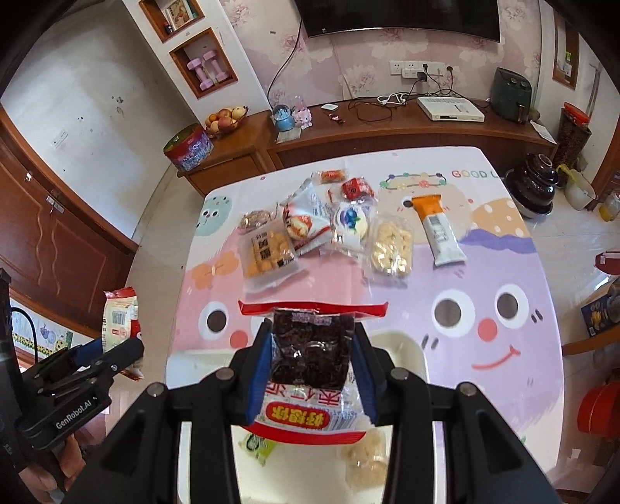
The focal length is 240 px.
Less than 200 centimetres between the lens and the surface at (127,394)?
Yes.
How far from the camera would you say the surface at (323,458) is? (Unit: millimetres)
234 millimetres.
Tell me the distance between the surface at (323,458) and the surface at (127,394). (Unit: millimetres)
1698 millimetres.
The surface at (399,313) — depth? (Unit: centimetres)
30.0 centimetres.
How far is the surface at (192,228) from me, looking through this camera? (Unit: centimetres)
156.0 centimetres.
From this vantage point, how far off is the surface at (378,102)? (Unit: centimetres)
107.8 centimetres.
